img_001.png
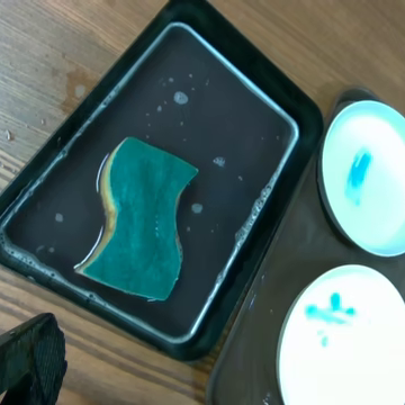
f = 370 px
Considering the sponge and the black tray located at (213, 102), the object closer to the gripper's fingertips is the sponge.
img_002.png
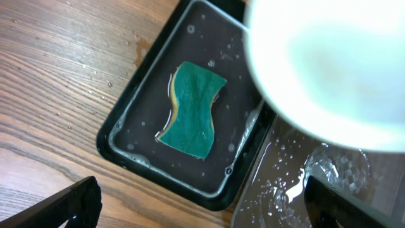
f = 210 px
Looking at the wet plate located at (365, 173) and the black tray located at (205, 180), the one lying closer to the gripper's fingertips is the black tray.
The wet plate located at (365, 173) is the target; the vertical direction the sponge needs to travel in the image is down.
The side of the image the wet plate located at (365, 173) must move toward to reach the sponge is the left.
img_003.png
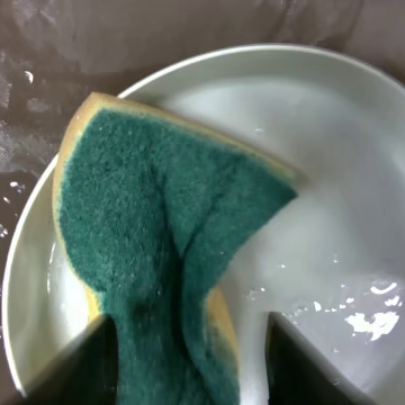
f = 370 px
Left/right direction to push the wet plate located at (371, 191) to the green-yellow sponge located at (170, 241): left.
